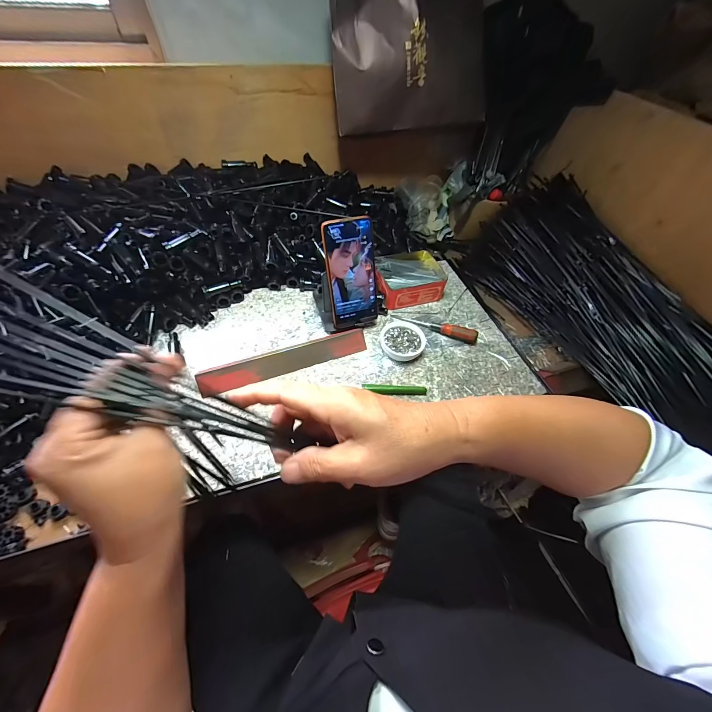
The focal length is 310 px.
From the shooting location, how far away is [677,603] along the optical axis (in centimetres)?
18.7

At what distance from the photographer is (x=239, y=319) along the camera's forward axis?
1.806 feet

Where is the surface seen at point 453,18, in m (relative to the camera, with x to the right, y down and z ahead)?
(0.172, -0.597, 0.543)

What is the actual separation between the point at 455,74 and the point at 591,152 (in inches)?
13.75

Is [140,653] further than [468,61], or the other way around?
[468,61]

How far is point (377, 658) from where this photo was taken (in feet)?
0.828

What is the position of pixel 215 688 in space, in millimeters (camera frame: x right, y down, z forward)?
(-158, 373, 345)

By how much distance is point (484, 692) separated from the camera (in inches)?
7.84

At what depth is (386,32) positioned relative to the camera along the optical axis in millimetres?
513

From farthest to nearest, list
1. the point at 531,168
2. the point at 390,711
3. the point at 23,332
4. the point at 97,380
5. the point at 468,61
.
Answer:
1. the point at 531,168
2. the point at 468,61
3. the point at 23,332
4. the point at 390,711
5. the point at 97,380

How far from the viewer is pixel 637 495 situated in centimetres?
22.8

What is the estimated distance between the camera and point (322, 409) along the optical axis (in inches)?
7.61

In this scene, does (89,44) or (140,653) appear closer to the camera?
(140,653)

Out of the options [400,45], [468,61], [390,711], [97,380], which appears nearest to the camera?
[97,380]

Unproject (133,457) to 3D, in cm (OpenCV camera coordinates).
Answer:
(-12.8, 5.9, 17.7)

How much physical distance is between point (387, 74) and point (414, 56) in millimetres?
52

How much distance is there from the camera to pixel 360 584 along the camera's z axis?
2.923ft

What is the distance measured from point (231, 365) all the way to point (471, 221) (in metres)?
0.621

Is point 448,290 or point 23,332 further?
point 448,290

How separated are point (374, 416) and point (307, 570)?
39.63 inches

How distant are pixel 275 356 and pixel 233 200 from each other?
32.7 cm

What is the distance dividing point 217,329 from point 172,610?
1.329ft

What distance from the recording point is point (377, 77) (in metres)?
0.533
